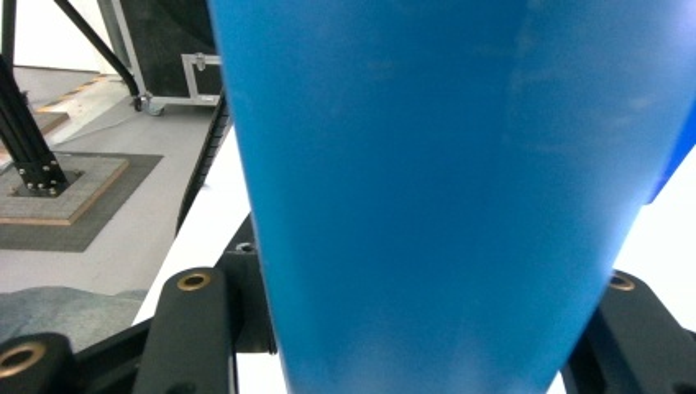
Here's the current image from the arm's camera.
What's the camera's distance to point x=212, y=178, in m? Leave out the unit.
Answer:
0.311
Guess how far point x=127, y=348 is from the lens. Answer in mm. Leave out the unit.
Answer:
70
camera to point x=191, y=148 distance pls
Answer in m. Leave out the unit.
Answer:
1.708
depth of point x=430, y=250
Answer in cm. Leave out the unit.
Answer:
4.7
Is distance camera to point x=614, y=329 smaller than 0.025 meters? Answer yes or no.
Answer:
No
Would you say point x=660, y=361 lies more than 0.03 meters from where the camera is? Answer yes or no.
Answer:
Yes
